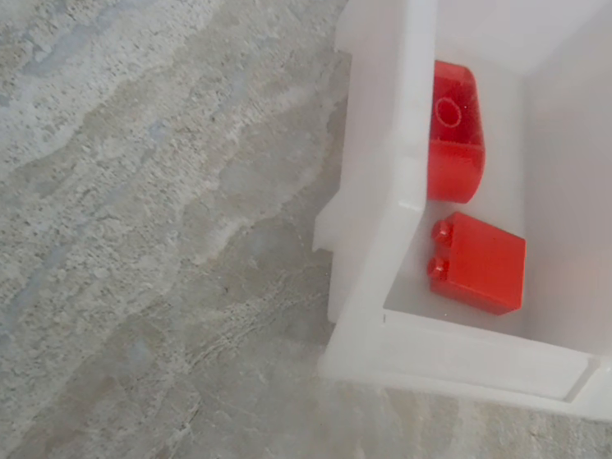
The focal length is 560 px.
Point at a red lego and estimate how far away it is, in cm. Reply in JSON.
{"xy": [480, 257], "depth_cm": 24.0}
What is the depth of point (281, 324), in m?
0.215
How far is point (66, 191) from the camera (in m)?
0.193
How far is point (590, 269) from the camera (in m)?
0.232
